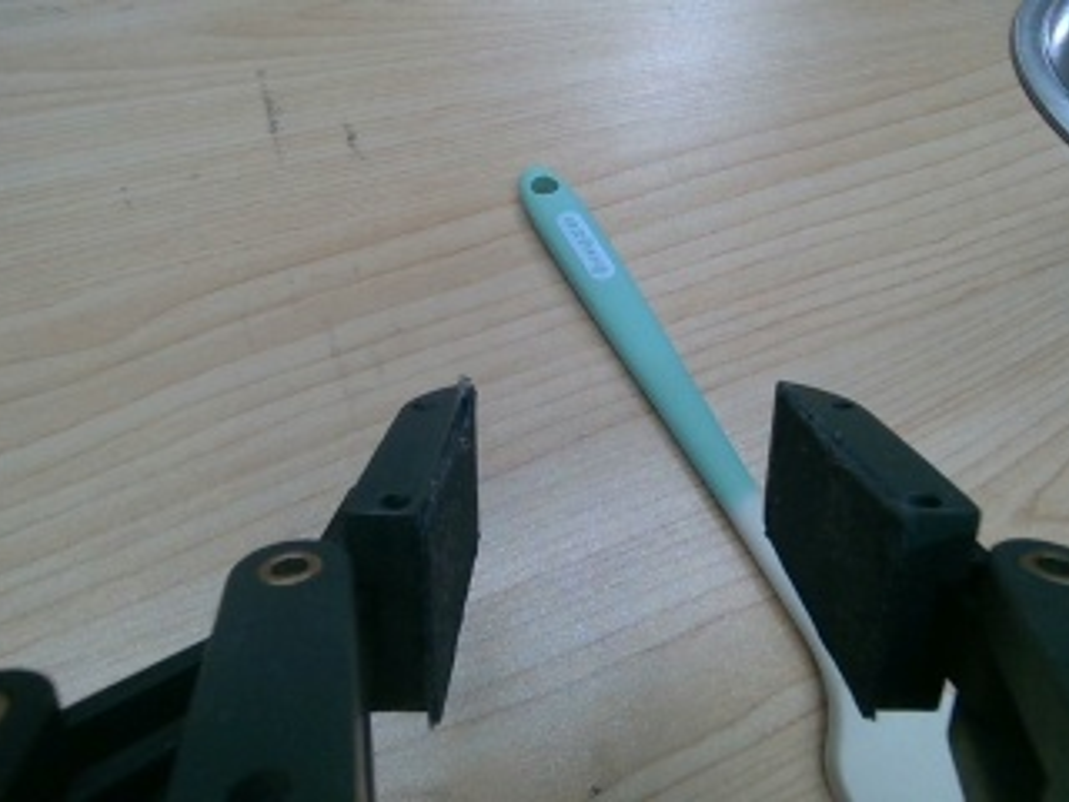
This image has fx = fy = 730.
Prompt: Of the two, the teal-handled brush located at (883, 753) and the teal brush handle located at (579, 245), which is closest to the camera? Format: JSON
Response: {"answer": "teal-handled brush"}

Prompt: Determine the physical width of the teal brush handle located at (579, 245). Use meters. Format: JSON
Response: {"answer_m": 0.014}

